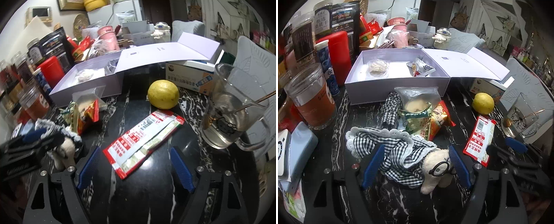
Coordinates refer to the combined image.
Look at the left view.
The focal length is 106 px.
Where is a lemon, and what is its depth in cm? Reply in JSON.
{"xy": [163, 95], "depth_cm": 16.7}
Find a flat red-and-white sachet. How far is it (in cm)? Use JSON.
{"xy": [142, 140], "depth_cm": 15.4}
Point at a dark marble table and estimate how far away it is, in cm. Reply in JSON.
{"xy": [155, 198], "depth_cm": 10.9}
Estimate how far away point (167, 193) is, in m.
0.110
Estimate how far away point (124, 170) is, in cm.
13.4
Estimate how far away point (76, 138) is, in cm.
16.5
